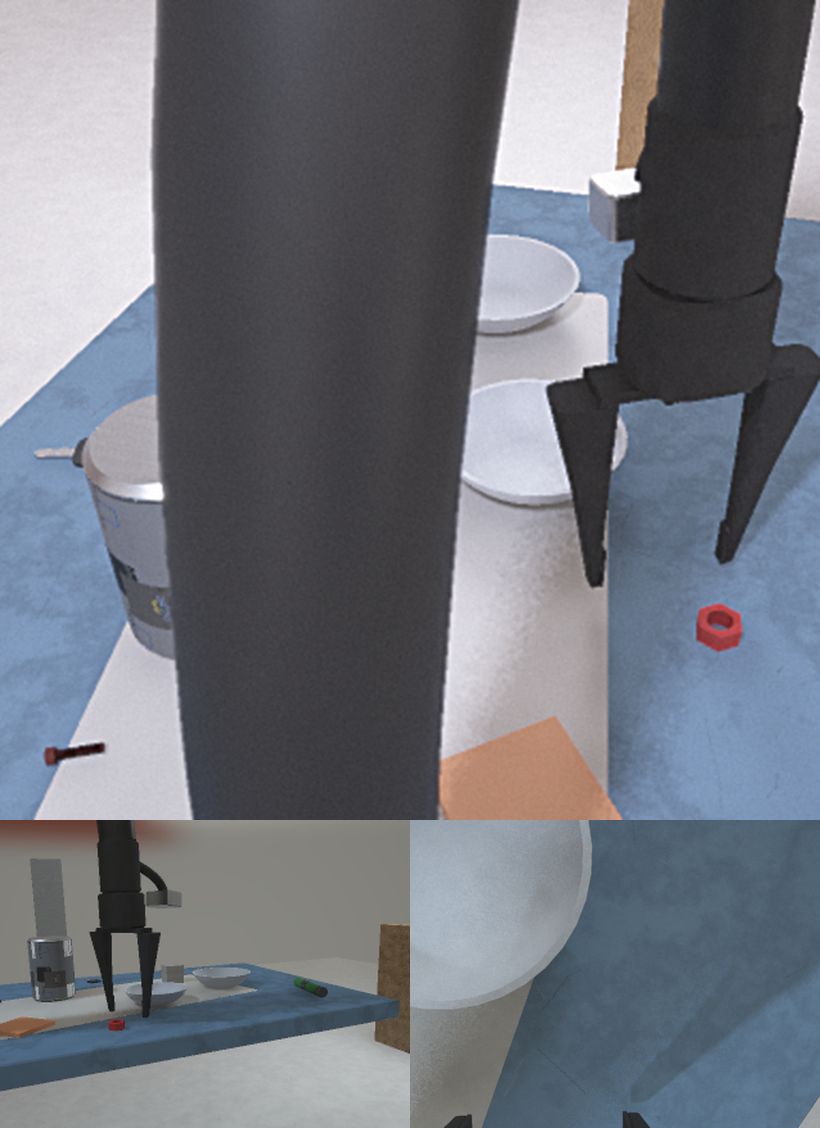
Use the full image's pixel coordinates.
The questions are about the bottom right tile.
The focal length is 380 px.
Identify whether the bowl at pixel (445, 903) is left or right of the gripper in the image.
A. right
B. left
B.
